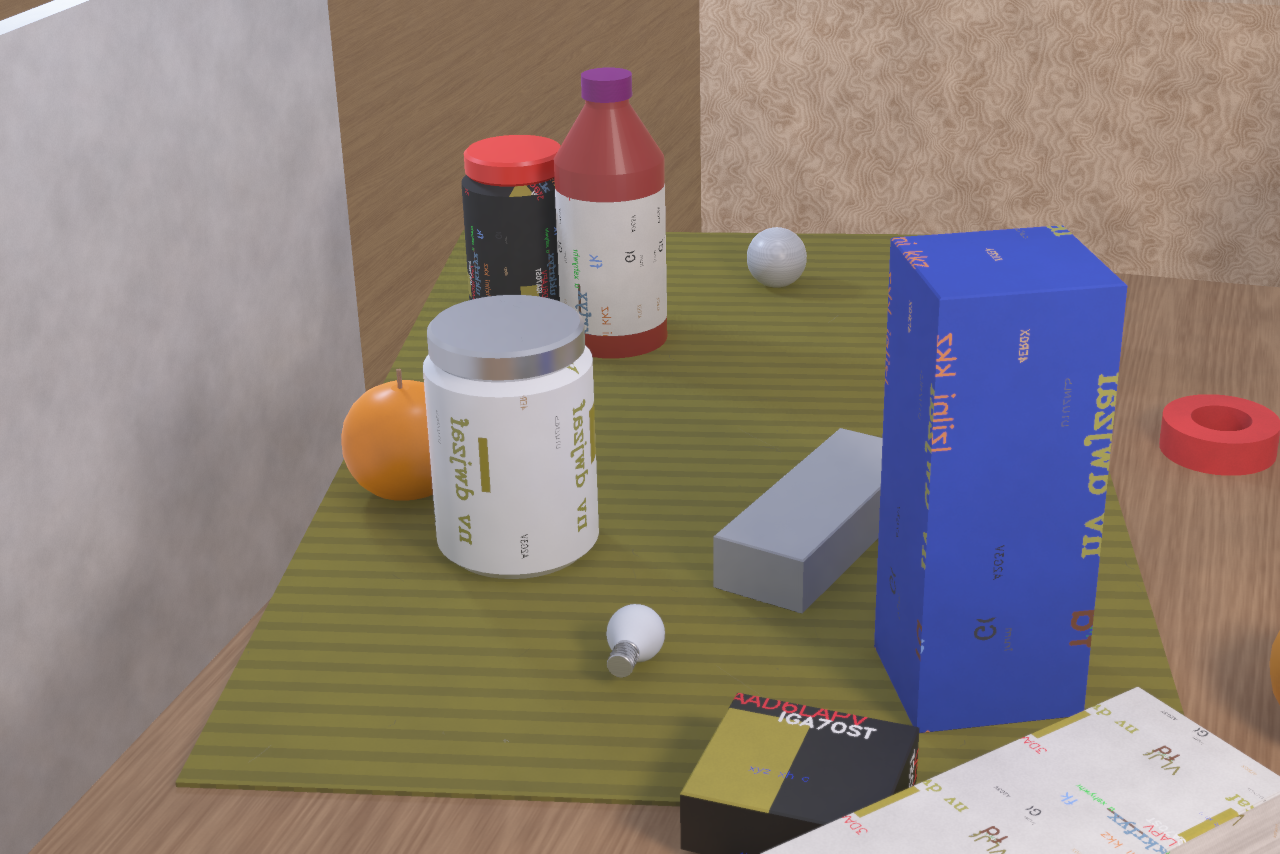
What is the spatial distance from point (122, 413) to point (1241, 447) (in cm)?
66.7

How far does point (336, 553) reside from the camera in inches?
35.44

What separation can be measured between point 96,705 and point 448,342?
0.459 meters

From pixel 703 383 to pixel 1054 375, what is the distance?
0.402 metres

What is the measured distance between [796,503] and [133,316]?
48.4cm

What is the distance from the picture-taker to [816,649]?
81.3 centimetres

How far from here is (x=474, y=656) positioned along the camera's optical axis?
81.4cm

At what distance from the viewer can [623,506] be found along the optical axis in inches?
36.91

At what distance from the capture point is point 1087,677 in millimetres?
753

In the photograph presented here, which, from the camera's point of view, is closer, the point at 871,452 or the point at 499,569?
the point at 499,569

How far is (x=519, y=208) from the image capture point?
1107 millimetres

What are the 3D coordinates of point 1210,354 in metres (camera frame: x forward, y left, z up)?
(1.100, -0.346, 0.044)

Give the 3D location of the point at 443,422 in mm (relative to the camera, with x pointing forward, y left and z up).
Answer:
(845, 92, 2)

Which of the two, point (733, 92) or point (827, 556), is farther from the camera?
point (733, 92)

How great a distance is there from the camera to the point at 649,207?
3.531ft

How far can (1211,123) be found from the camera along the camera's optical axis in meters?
1.407

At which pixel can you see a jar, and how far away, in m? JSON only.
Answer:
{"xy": [511, 217], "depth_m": 1.109}
